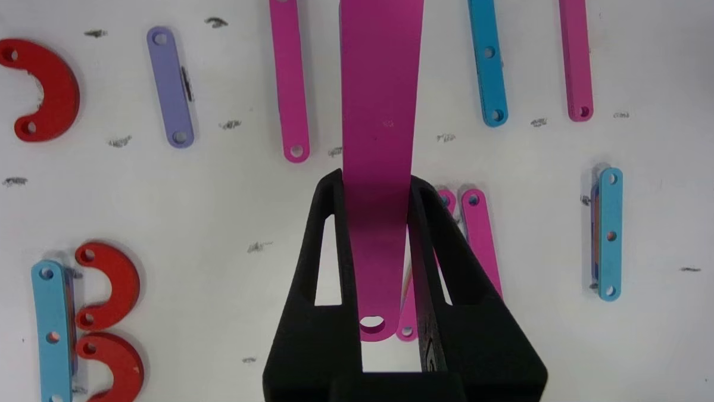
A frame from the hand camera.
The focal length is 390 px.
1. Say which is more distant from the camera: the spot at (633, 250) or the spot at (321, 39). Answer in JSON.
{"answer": "spot at (633, 250)"}
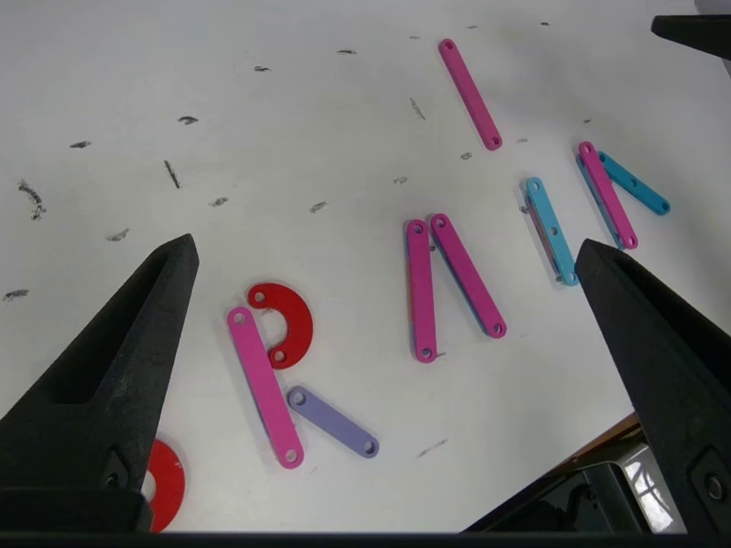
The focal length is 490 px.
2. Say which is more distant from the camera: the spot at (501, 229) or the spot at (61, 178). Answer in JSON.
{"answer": "spot at (501, 229)"}
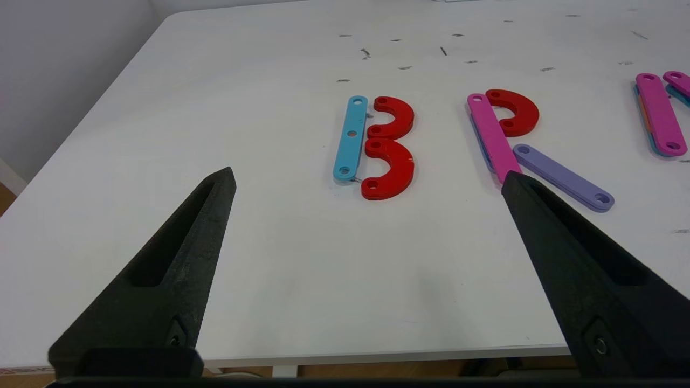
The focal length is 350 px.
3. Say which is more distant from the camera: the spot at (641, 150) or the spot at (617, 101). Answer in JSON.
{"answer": "spot at (617, 101)"}
